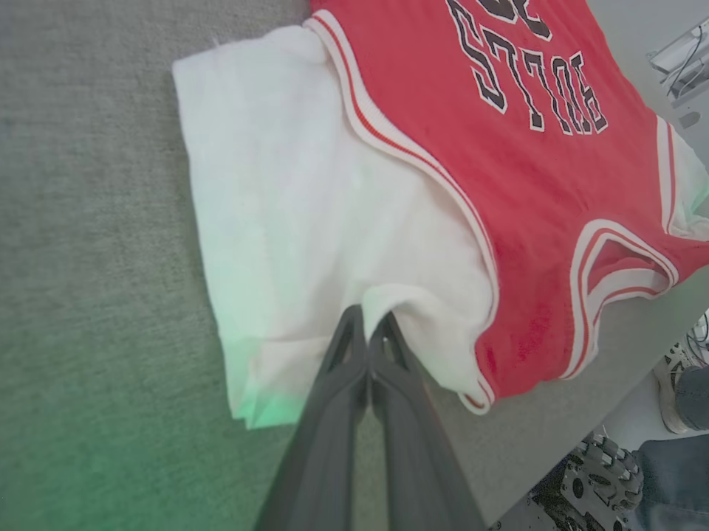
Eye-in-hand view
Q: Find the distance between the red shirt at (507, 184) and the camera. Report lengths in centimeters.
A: The depth is 16.6 cm.
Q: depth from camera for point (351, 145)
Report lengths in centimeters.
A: About 12.5 cm.
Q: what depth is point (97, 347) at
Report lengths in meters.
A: That's 0.090 m.
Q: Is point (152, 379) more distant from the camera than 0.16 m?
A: no
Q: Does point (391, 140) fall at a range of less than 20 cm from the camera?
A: yes
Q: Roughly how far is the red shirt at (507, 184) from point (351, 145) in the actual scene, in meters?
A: I'd say 0.084 m.
